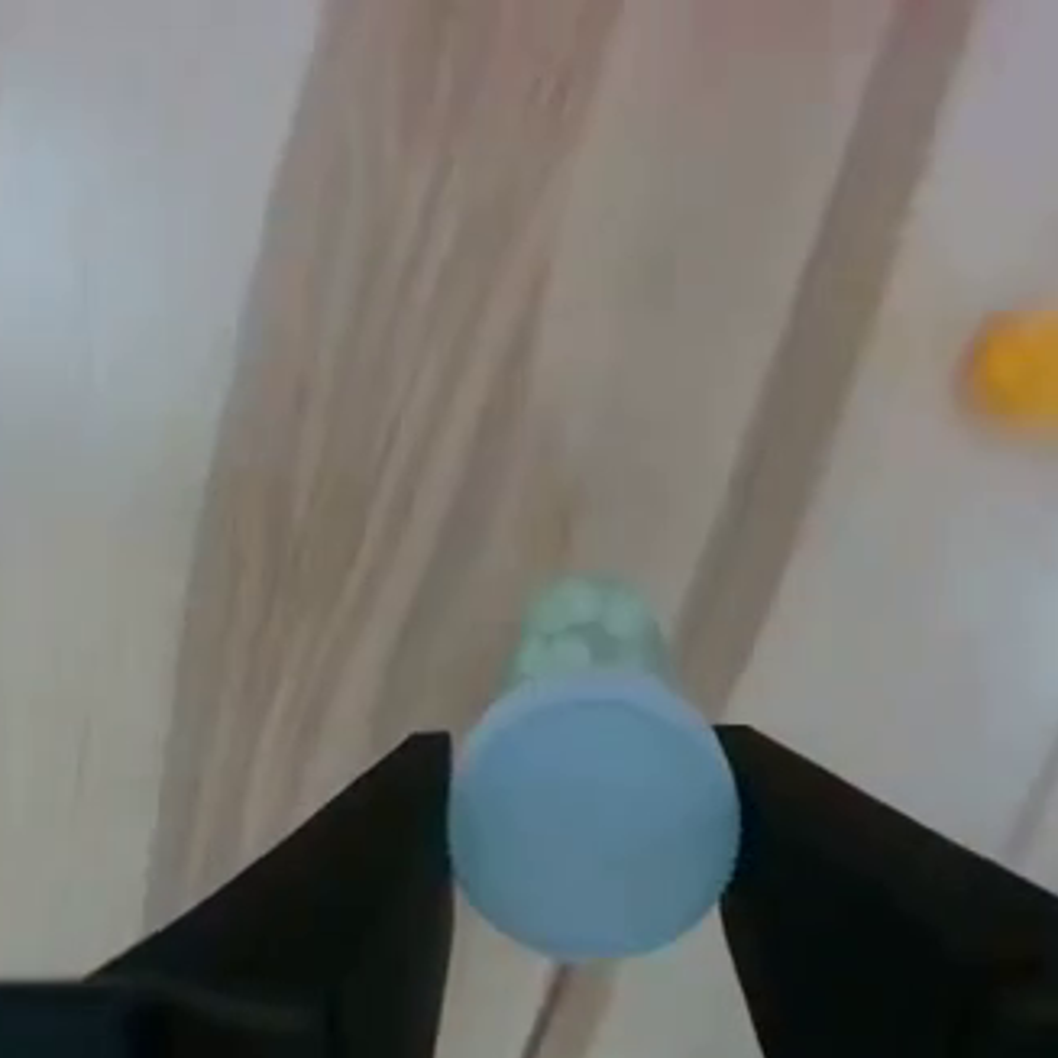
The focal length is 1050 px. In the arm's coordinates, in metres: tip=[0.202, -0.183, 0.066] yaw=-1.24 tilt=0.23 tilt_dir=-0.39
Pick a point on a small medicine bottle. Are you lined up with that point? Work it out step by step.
Small medicine bottle: at (593, 810)
Spot straight below the gripper: (575, 776)
Offset right in the image ≈ -0.003 m
Offset up in the image ≈ 0.004 m
Image right, in the arm's axes = (cos(yaw), sin(yaw)) = (cos(-1.24), sin(-1.24)) = (0.325, -0.946)
Image up, in the arm's axes = (-sin(yaw), cos(yaw)) = (0.946, 0.325)
Move = offset right * image right + offset up * image up = -0.003 * (0.325, -0.946) + 0.004 * (0.946, 0.325) = (0.003, 0.004) m
Target = tip + move = (0.202, -0.183) + (0.003, 0.004) = (0.205, -0.179) m
Length of the move = sqrt(0.003^2 + 0.004^2) = 0.005 m
Lined up (within 0.02 m)? 0.005 < 0.02, so yes
